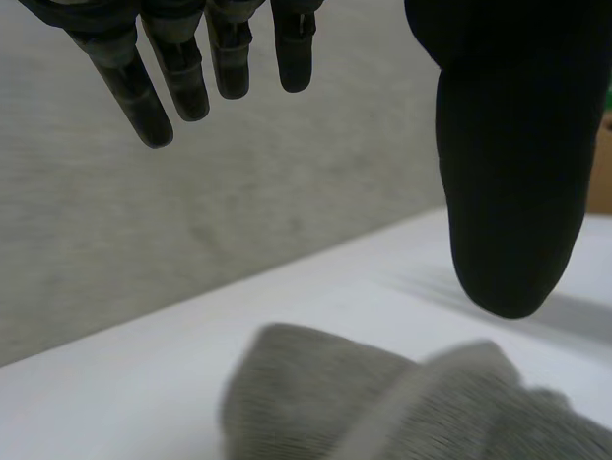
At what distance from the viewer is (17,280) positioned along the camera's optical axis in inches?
22.03

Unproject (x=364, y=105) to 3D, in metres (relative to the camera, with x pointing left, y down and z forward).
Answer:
(-0.123, -0.265, 0.819)

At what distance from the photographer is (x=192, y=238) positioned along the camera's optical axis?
67.7 centimetres

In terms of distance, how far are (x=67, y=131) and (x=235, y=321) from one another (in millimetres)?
373

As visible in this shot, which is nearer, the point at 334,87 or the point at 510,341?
the point at 510,341

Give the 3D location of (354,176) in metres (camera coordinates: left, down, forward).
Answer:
(-0.103, -0.115, 0.829)

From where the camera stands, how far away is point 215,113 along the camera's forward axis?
0.670 m

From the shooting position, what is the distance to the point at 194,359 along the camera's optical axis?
1.559 feet

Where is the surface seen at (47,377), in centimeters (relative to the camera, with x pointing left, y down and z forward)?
(34.6, 19.8, 51.5)

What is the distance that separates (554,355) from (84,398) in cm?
50.1

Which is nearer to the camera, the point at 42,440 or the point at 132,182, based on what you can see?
the point at 42,440

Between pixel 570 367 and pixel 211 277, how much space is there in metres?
0.547

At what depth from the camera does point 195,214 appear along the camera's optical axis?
675 millimetres

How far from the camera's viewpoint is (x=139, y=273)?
64.0 centimetres

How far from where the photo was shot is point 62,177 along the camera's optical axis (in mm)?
573

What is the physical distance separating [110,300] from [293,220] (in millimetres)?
351

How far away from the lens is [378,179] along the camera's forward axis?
86.2 cm

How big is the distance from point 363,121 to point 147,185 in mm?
454

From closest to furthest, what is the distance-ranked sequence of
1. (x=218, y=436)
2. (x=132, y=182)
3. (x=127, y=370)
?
1. (x=218, y=436)
2. (x=127, y=370)
3. (x=132, y=182)

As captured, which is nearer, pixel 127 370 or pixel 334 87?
pixel 127 370

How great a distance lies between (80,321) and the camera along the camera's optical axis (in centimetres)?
60.5

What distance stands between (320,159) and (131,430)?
1.864 ft

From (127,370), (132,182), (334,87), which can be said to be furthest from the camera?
(334,87)
